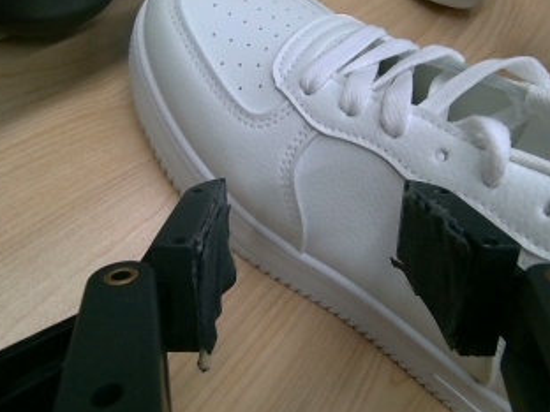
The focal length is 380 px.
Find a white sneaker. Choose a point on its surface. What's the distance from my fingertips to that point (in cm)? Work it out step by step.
Where the fingertips would meet: pixel (311, 211), depth ≈ 11.2 cm
White sneaker: pixel (272, 111), depth ≈ 13.6 cm
Forward = object depth - fingertip depth = 13.6 - 11.2 = 2.4 cm
Right of the fingertips ≈ -1.2 cm
Down from the fingertips ≈ -3.5 cm
Distance = sqrt(forward^2 + right^2 + down^2) = sqrt(2.4^2 + (-1.2)^2 + (-3.5)^2) = 4.4 cm
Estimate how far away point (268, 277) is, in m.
0.171
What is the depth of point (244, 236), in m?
0.159
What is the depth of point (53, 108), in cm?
17.2
